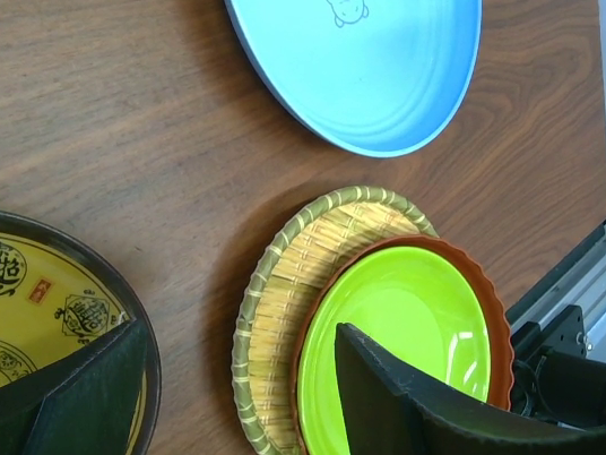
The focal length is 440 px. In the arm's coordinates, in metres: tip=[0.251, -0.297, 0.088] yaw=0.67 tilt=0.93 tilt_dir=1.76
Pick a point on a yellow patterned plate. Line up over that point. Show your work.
Yellow patterned plate: at (1, 294)
Going straight down, the gripper lands at: (160, 303)
Error right in the image: about -0.067 m
Error up in the image: about 0.009 m
Image right, in the arm's axes = (cos(yaw), sin(yaw)) = (cos(0.67), sin(0.67)) = (0.784, 0.621)
Image up, in the arm's axes = (-sin(yaw), cos(yaw)) = (-0.621, 0.784)
Move = error right * image right + error up * image up = -0.067 * (0.784, 0.621) + 0.009 * (-0.621, 0.784) = (-0.058, -0.035) m
Goal = tip + move = (0.251, -0.297) + (-0.058, -0.035) = (0.193, -0.332) m
Distance to move = sqrt((-0.058)^2 + (-0.035)^2) = 0.068 m
Already lined up (within 0.02 m)? 0.068 >= 0.02, so no
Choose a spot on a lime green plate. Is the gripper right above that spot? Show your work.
Lime green plate: at (400, 294)
Going straight down, the gripper lands at: (160, 303)
Error right in the image: about 0.143 m
Error up in the image: about -0.001 m
Image right, in the arm's axes = (cos(yaw), sin(yaw)) = (cos(0.67), sin(0.67)) = (0.784, 0.621)
Image up, in the arm's axes = (-sin(yaw), cos(yaw)) = (-0.621, 0.784)
Move = error right * image right + error up * image up = 0.143 * (0.784, 0.621) + (-0.001) * (-0.621, 0.784) = (0.113, 0.088) m
Goal = tip + move = (0.251, -0.297) + (0.113, 0.088) = (0.364, -0.209) m
Distance to move = sqrt(0.113^2 + 0.088^2) = 0.143 m
Lined up (within 0.02 m)? 0.143 >= 0.02, so no
